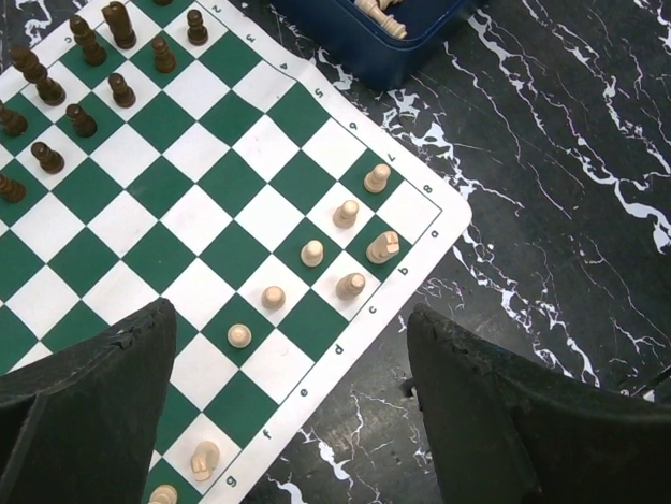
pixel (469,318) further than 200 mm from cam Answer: yep
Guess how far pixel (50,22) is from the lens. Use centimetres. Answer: 34.1
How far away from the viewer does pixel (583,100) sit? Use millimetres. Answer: 401
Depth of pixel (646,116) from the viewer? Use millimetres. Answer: 407
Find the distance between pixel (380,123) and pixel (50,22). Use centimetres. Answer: 26.8
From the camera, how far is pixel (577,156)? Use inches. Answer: 15.3
